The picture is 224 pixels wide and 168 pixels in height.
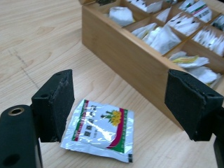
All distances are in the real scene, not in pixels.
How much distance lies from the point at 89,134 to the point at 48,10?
12.03 inches

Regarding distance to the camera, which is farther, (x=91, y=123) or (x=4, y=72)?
(x=4, y=72)

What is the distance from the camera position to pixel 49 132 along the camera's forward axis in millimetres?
77

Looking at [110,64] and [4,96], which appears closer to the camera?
[4,96]

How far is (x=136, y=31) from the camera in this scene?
220 millimetres

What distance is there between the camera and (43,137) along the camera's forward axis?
0.255ft

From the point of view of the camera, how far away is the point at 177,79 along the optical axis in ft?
0.305

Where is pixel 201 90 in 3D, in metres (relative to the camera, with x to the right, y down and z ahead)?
(0.045, 0.003, 0.077)

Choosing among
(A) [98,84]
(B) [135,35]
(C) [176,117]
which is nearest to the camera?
(C) [176,117]

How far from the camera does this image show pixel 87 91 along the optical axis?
0.228m

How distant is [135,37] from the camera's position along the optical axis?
7.95 inches

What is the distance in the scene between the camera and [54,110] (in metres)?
0.075

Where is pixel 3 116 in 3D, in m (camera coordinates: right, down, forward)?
(-0.048, 0.014, 0.066)

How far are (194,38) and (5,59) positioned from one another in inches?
11.68

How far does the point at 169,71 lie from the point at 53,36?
0.847 ft

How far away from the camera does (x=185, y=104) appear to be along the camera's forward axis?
0.087 metres

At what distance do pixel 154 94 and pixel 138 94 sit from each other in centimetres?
2.9
